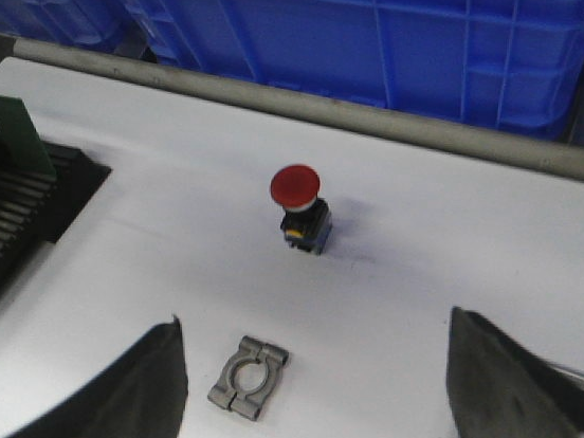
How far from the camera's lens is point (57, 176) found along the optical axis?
49.8 cm

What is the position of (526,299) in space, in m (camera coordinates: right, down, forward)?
(0.171, 0.059, 0.379)

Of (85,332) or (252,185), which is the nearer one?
(85,332)

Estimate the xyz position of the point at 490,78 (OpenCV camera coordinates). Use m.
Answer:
(0.146, -0.103, 0.380)

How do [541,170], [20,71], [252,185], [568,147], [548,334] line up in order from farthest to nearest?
[20,71] > [252,185] > [541,170] > [568,147] > [548,334]

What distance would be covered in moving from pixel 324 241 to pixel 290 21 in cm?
17.9

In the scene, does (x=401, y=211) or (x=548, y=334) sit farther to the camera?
(x=401, y=211)

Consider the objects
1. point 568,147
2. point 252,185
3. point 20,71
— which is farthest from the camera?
point 20,71

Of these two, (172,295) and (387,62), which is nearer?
(387,62)

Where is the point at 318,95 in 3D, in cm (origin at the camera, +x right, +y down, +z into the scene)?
(2.5, -11.6, 48.7)

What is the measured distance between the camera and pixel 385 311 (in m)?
0.396

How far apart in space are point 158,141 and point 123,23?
0.500 feet

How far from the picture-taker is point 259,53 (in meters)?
0.476

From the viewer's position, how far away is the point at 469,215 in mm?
425

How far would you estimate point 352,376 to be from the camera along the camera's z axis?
14.78 inches

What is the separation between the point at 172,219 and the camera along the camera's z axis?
1.599 ft

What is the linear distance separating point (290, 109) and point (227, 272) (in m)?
0.178

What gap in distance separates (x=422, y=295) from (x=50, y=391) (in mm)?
300

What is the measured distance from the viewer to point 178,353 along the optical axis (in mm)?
110

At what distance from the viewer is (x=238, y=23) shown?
17.63 inches

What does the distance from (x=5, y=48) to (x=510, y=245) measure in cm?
64.7

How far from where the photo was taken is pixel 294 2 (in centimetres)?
39.1

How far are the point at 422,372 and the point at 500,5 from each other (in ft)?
0.806
